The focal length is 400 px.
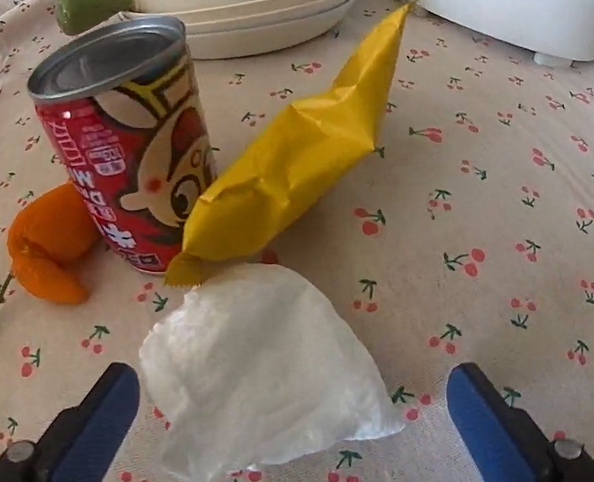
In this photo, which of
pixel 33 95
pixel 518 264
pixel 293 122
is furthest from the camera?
pixel 518 264

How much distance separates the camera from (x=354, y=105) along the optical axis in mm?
110

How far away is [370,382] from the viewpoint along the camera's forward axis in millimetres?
107

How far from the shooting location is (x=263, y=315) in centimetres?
11.1

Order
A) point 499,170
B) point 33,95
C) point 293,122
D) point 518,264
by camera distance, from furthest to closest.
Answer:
point 499,170, point 518,264, point 293,122, point 33,95

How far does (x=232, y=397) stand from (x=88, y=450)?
0.04m

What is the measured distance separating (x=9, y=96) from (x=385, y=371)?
0.33m

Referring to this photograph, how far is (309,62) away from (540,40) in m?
0.17

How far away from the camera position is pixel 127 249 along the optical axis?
0.436 feet

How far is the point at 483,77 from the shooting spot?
22.0cm

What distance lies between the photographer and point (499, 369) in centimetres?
11.5

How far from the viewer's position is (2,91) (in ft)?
0.82

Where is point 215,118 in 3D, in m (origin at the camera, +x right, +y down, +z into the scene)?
(-0.042, -0.064, 0.197)

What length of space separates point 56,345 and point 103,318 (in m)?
0.02

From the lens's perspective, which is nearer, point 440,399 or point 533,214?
point 440,399

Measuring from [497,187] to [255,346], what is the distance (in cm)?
12.9

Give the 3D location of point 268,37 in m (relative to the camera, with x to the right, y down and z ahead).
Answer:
(-0.016, -0.119, 0.208)

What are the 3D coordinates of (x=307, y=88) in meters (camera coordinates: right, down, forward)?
(0.006, -0.085, 0.207)

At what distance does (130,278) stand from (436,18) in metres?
0.29

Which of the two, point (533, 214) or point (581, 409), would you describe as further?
point (533, 214)

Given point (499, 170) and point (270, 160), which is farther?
point (499, 170)

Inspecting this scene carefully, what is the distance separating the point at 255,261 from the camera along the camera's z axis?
145mm

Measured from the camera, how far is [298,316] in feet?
0.38
